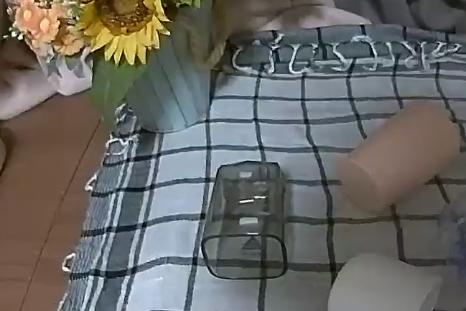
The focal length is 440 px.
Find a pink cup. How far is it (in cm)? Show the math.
Pixel: (400, 164)
Opposite edges: (377, 128), (422, 185)
Size in the image = sqrt((422 - 377)**2 + (185 - 128)**2) = 73 px
Real size ~ 6.9 cm
Depth = focal length * real size / size in the image = 440 * 6.9 / 73 = 41.6 cm
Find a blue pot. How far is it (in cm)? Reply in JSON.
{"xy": [173, 85], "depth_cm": 47.4}
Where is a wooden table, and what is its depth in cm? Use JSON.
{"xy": [8, 236], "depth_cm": 43.0}
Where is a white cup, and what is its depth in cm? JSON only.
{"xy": [385, 304], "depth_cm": 28.3}
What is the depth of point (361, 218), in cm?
41.4
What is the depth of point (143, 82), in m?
0.460
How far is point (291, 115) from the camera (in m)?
0.532
